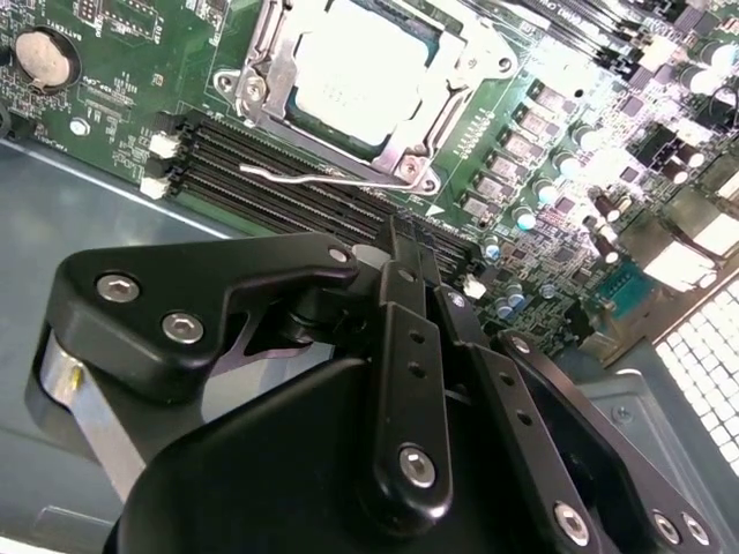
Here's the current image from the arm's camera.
Distance of the green motherboard at pixel 105,115 from the lens?
19.3 centimeters
From the camera, how far is the point at 467,369?
9.7 centimeters
Range to the metal-framed socket at pixel 256,81?
17.6 centimeters
Would you say the cpu at pixel 359,69 is behind the point at 310,173, depth-wise, from the camera's view?
No
Which would the camera see as farther away: the point at 458,82 or the point at 504,431?
The point at 458,82
Tell which is farther away: the point at 314,157 or the point at 106,361.
The point at 314,157
Say the depth of the point at 534,351.
11.8 centimeters
